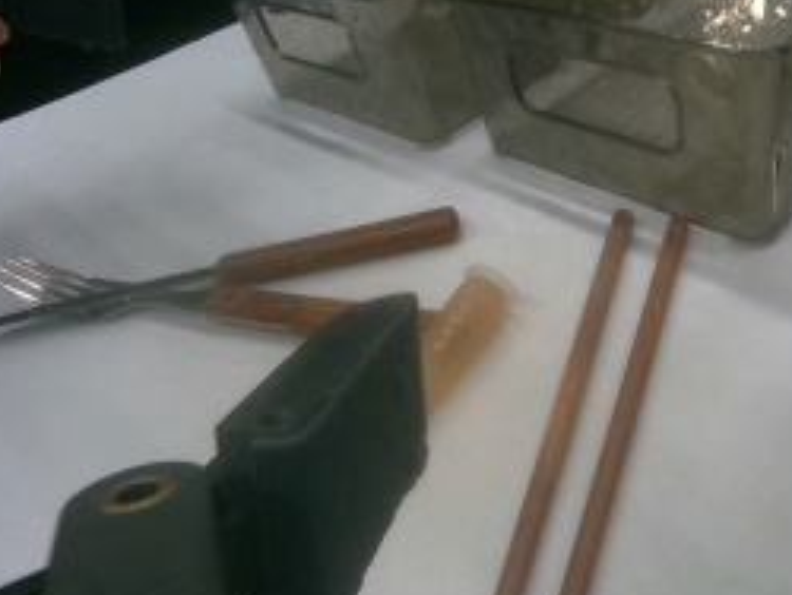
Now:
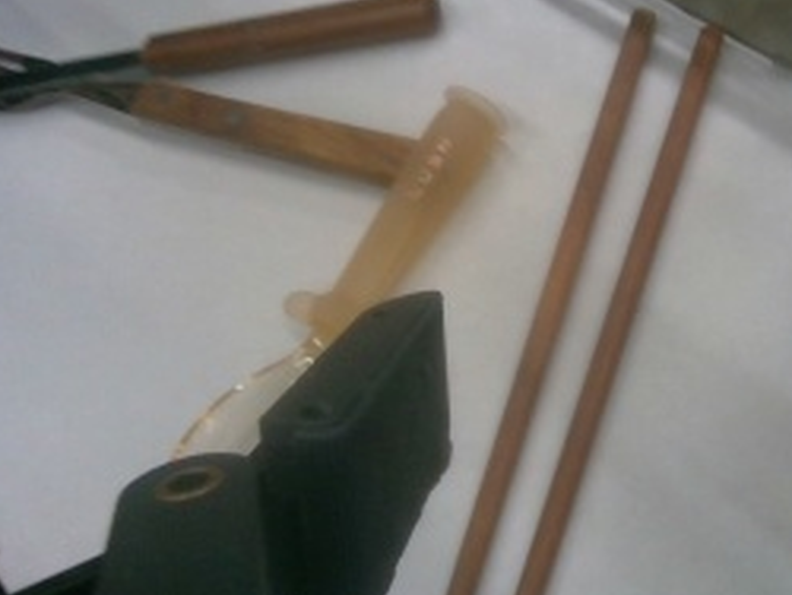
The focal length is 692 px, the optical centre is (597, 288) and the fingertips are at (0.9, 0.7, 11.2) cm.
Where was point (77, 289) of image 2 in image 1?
[129, 454]
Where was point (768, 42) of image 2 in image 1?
[724, 223]
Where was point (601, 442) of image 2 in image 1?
[610, 537]
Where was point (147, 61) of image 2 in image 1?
[218, 273]
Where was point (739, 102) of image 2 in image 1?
[707, 269]
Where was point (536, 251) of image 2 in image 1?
[544, 391]
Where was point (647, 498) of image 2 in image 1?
[662, 572]
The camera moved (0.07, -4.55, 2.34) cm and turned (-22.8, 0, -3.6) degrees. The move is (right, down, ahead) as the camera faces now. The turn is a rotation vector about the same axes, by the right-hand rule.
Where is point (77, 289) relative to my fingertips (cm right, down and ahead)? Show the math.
Match in image 1: (129, 454)
Lens distortion: small
Without the rotation = (129, 454) rotated by (22.8, 0, 3.6) degrees = (131, 145)
Shift in y = 145 - 289 = -144 px
Pixels from centre = 145 - 288 = -143 px
Depth = (focal length * move down - pixels from centre * move ahead) / shift = (692 * (-4.55) - (-143) * 2.34) / (-144) = (-3148.6 - (-334.62)) / (-144) = -2813.98 / (-144) = 19.5 cm
Right of the camera ~ -14.8 cm
Down from the camera ~ 0.0 cm
From the fingertips = (right, down, depth) - fingertips = (-14.8, 0.0, 19.5) - (0.9, 0.7, 11.2) = (-15.7, -0.7, 8.3) cm
Would the fingertips close on that exact spot? no
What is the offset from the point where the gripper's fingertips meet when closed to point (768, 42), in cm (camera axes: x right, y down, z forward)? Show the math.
Match in image 1: (724, 223)
Lens distortion: small
Without the rotation = (724, 223) rotated by (22.8, 0, 3.6) degrees = (754, -72)
Shift in y = -72 - 42 = -114 px
Pixels from centre = -72 - 288 = -360 px
Depth = (focal length * move down - pixels from centre * move ahead) / shift = (692 * (-4.55) - (-360) * 2.34) / (-114) = (-3148.6 - (-842.4)) / (-114) = -2306.2 / (-114) = 20.2 cm
Right of the camera = (x - centre x) * depth / focal length = (768 - 597) * 20.2 / 692 = 5.0 cm
Down from the camera = (y - centre y) * depth / focal length = (42 - 288) * 20.2 / 692 = -7.2 cm
From the fingertips = (right, down, depth) - fingertips = (5.0, -7.2, 20.2) - (0.9, 0.7, 11.2) = (4.1, -7.9, 9.0) cm
Would the fingertips close on that exact spot? no
